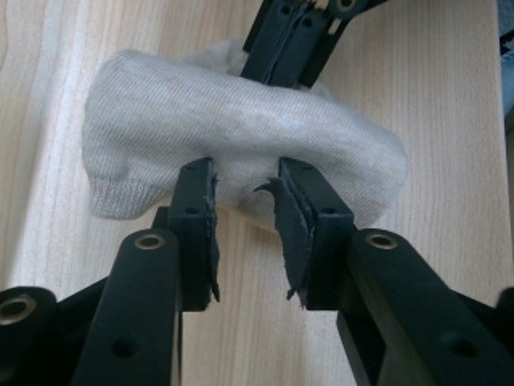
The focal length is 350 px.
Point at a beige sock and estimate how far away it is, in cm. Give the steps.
Position in the image: (227, 145)
Endpoints: (82, 124), (400, 144)
Span in pixels = √((400 − 82)² + (144 − 124)²) = 319 px
Actual span ≈ 7.7 cm
Depth = focal length × actual span ÷ span in pixels = 350 × 7.7 ÷ 319 = 8.4 cm
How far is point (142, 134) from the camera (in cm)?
8.1
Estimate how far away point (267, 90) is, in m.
0.083
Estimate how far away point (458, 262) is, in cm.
14.0
